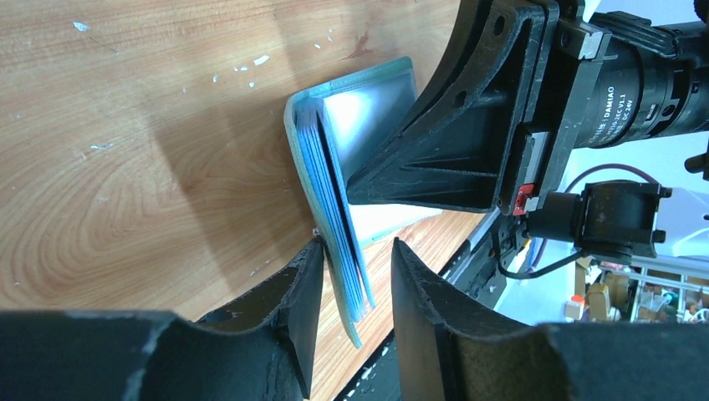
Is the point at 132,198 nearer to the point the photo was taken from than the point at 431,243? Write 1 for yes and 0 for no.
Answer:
1
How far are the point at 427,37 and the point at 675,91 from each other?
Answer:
16.3 cm
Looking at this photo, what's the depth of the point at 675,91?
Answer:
16.6 cm
